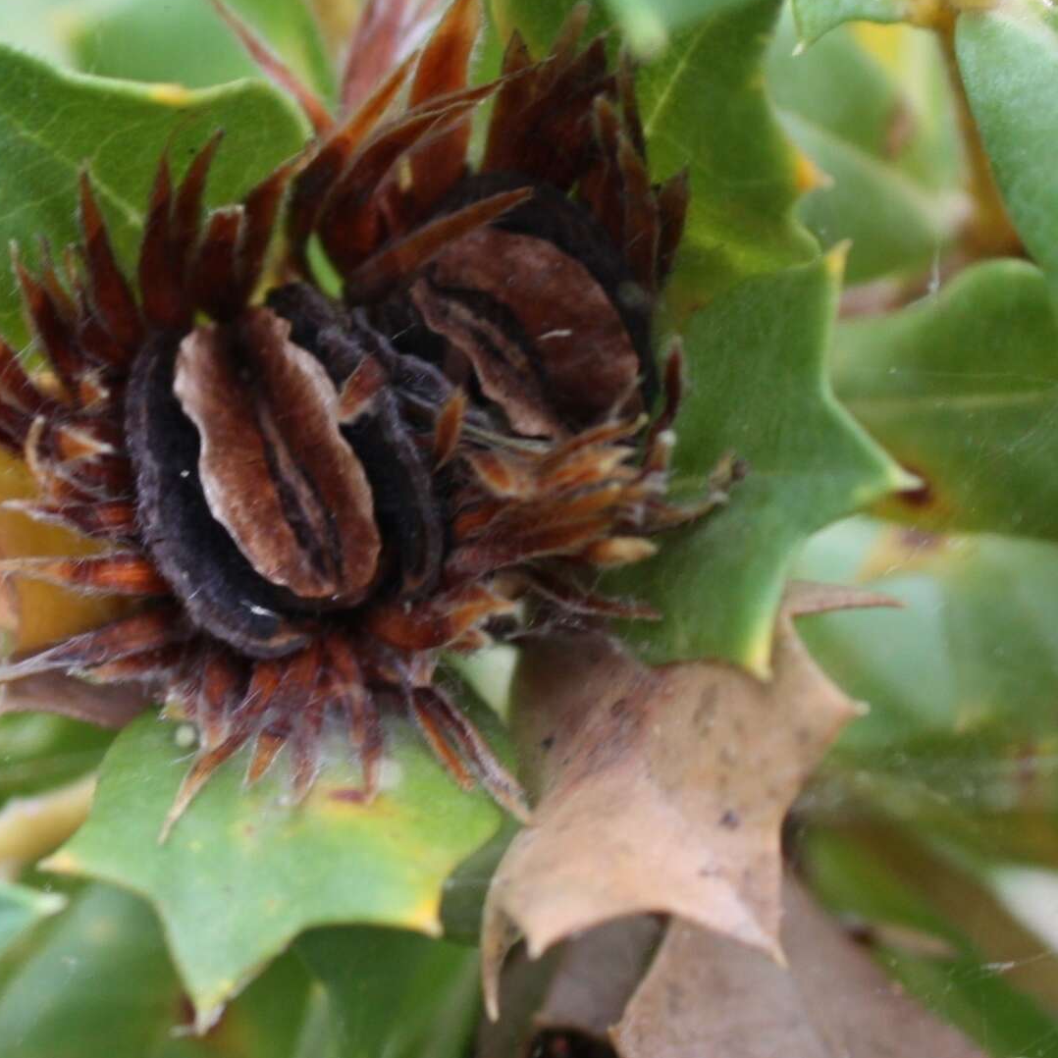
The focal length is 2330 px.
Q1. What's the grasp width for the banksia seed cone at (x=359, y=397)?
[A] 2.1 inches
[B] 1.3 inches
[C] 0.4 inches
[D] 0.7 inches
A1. [B] 1.3 inches

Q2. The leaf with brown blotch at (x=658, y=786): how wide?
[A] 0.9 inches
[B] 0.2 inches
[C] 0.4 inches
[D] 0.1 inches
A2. [A] 0.9 inches

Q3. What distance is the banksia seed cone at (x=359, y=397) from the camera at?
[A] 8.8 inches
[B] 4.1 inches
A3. [B] 4.1 inches

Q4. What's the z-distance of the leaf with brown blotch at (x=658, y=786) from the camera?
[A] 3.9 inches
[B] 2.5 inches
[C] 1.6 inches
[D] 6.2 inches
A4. [A] 3.9 inches

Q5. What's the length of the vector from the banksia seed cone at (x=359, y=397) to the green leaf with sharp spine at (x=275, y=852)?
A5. 0.8 inches

